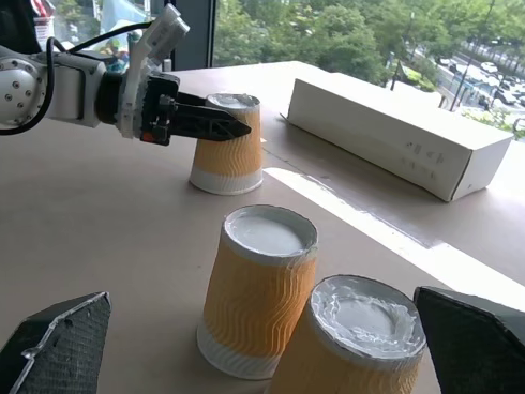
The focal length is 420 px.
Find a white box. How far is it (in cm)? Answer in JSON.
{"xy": [445, 152], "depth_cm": 44.8}
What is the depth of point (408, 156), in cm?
48.4
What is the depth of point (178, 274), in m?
0.33
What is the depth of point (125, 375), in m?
0.25
